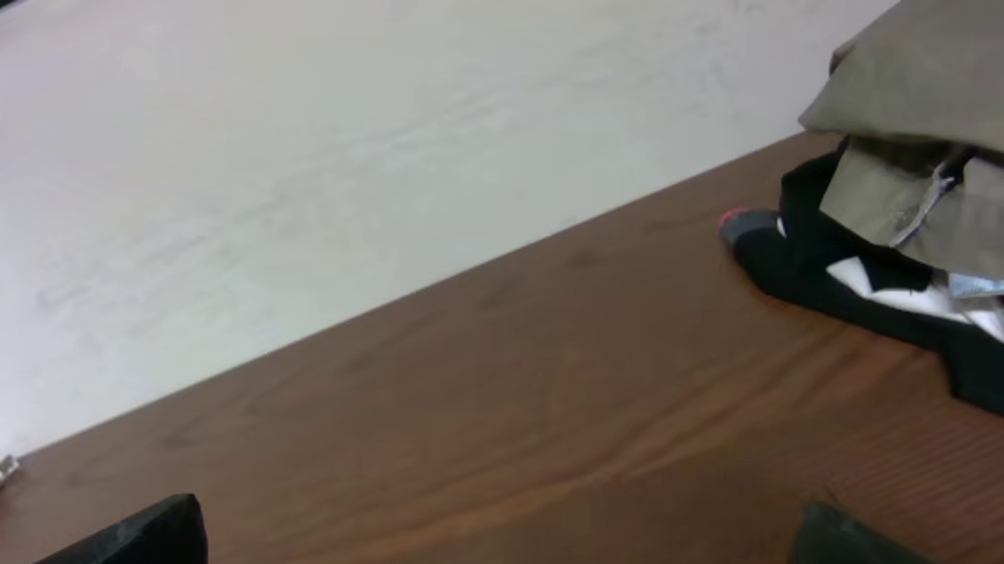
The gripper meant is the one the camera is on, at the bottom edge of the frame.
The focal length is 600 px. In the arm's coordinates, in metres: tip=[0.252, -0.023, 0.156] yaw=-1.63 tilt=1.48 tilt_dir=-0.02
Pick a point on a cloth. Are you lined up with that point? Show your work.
Cloth: at (955, 94)
Spot straight below the gripper: below the picture
Error right in the picture ≈ 0.203 m
Error up in the picture ≈ 0.225 m
Picture right, in the arm's axes = (cos(yaw), sin(yaw)) = (cos(-1.63), sin(-1.63)) = (-0.059, -0.998)
Picture up, in the arm's axes = (-sin(yaw), cos(yaw)) = (0.998, -0.059)
Move = error right × picture right + error up × picture up = 0.203 × (-0.059, -0.998) + 0.225 × (0.998, -0.059) = (0.213, -0.216) m
New position = tip + move = (0.252, -0.023) + (0.213, -0.216) = (0.465, -0.239) m
Length of the move = √(0.213² + (-0.216)²) = 0.303 m
Lined up (within 0.02 m)? 0.303 ≥ 0.02, so no
